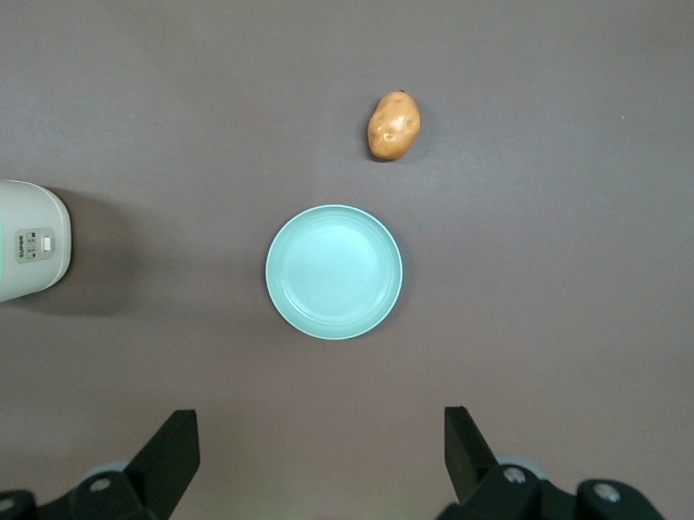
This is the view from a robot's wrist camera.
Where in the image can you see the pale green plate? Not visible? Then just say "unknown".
(334, 271)
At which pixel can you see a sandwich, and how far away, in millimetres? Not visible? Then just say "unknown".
unknown
